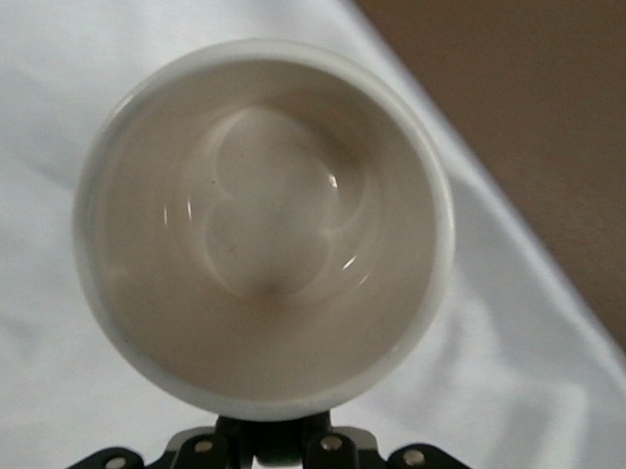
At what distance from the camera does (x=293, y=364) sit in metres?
0.154

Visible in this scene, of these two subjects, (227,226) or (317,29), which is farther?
(317,29)

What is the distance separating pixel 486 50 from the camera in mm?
223

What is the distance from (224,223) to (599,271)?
17.7 centimetres

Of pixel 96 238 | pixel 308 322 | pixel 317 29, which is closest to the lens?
pixel 96 238

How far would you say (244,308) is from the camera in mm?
187

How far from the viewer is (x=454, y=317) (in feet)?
0.766

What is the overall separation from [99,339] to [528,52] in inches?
9.59

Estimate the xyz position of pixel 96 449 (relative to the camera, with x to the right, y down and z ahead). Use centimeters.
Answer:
(-10.7, 10.6, 24.4)

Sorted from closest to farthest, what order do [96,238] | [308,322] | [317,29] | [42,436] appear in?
[96,238]
[308,322]
[317,29]
[42,436]

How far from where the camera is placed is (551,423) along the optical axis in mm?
237

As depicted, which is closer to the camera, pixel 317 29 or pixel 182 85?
pixel 182 85

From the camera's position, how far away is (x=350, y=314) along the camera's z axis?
177 millimetres

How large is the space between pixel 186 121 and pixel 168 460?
4.07 inches

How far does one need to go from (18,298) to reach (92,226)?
0.137m

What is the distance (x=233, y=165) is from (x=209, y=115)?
0.081 ft

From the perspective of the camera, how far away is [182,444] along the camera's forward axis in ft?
0.395

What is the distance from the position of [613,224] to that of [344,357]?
0.159m

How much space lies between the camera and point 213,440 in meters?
0.120

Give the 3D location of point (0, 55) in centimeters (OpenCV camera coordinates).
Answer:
(-14.4, -8.3, 22.4)

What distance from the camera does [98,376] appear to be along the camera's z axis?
24.0 centimetres

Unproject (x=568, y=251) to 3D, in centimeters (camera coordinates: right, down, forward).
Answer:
(12.1, 0.8, 23.2)

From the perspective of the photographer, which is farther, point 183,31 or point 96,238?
point 183,31
